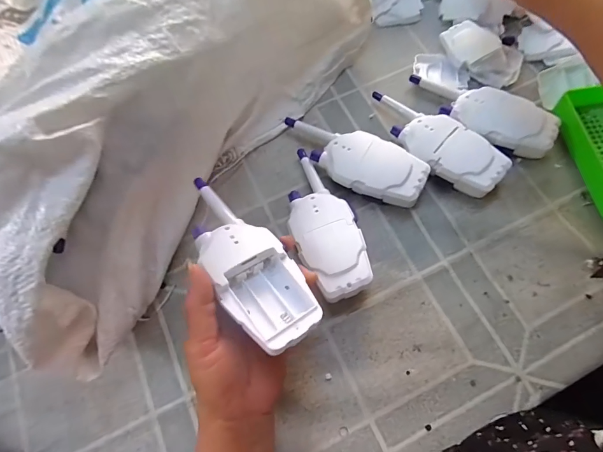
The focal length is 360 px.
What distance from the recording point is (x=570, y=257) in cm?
34.0

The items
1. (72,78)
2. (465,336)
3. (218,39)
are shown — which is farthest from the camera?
(465,336)

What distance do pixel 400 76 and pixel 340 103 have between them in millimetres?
83

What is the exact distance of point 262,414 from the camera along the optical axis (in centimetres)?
27.0

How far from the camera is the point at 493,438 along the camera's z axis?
0.271 m

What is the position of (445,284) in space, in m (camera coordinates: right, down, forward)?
(0.142, 0.058, 0.345)

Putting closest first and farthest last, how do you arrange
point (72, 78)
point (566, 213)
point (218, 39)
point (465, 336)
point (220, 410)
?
1. point (72, 78)
2. point (220, 410)
3. point (218, 39)
4. point (465, 336)
5. point (566, 213)

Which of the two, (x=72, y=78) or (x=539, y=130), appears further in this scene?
(x=539, y=130)

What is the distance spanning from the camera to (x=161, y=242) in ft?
1.168

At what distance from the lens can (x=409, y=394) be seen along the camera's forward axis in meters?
0.313

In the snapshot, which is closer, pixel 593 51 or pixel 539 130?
pixel 593 51

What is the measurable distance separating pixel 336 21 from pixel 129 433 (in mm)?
486

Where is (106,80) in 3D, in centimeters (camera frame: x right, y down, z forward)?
(-11.8, -8.8, 22.7)

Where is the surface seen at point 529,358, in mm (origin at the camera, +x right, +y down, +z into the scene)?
(205, 119, 311)

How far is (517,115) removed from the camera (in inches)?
14.46

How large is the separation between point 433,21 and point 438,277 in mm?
333

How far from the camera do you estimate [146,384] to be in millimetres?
336

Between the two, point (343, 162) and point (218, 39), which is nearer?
point (218, 39)

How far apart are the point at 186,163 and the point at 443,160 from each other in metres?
0.263

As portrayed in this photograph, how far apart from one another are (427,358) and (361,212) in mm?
154

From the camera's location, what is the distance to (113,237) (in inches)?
12.27

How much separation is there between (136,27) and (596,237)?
441 mm

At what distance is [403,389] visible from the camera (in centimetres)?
31.5
